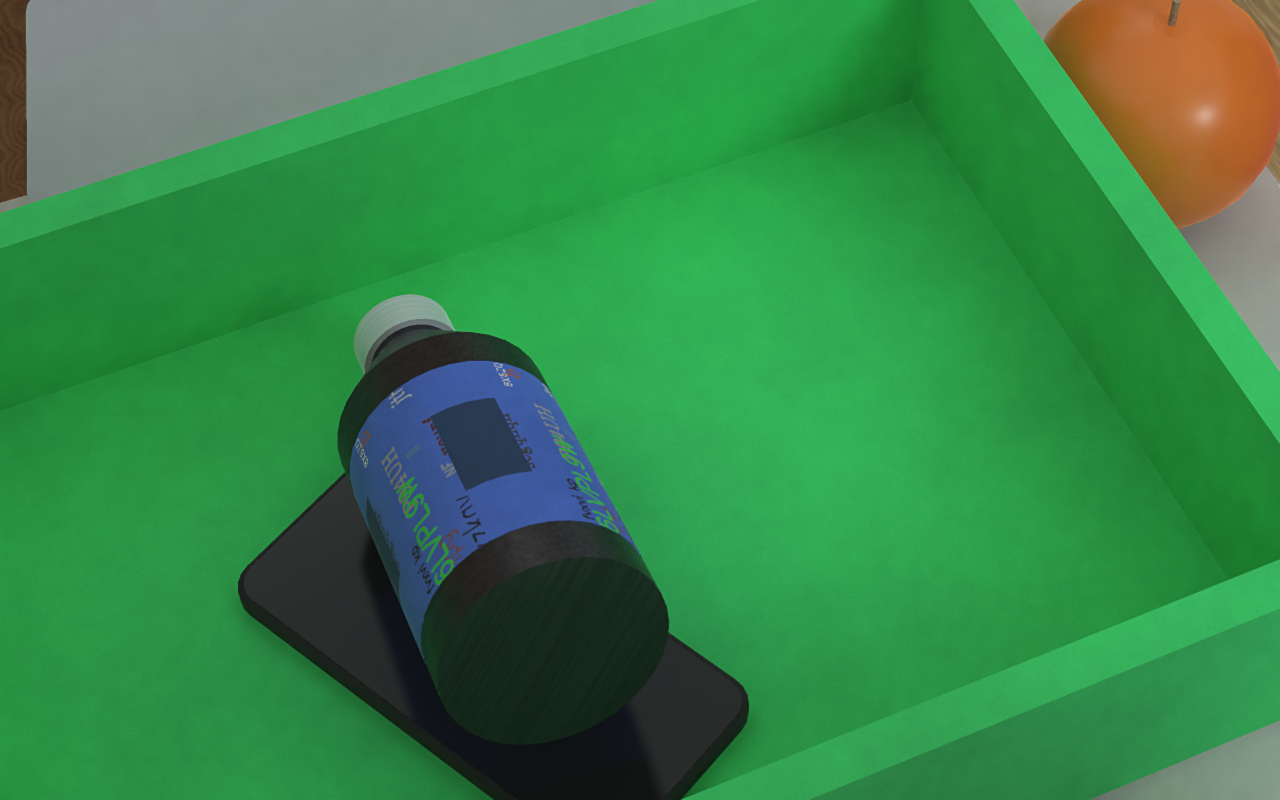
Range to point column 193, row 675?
Roughly 71.5 cm from the viewpoint.

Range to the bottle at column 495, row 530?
I'd estimate 63.4 cm.

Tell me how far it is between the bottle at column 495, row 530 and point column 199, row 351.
About 18.4 cm apart.

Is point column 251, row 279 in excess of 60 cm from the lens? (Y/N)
Y

